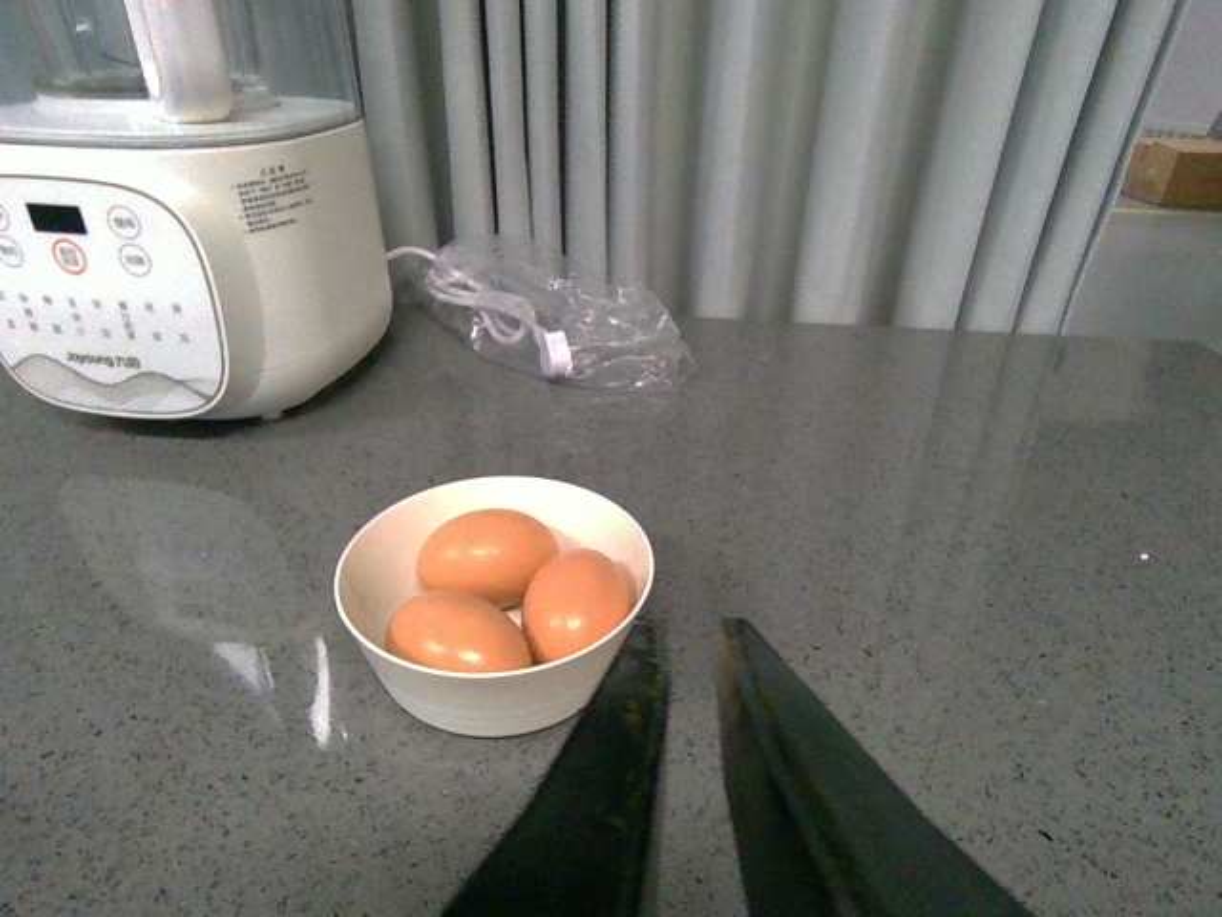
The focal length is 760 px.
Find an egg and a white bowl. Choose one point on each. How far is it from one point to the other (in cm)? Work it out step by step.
Egg: at (451, 631), depth ≈ 26.2 cm
White bowl: at (520, 702), depth ≈ 25.2 cm
Difference in the image plane ≈ 3.3 cm
Depth difference = 26.2 − 25.2 = 1.0 cm
Distance = √(difference in the image plane² + depth difference²) = √(3.3² + 1.0²) = 3.4 cm
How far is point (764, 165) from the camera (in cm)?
63.0
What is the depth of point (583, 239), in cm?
65.1
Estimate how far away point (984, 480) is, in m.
0.441
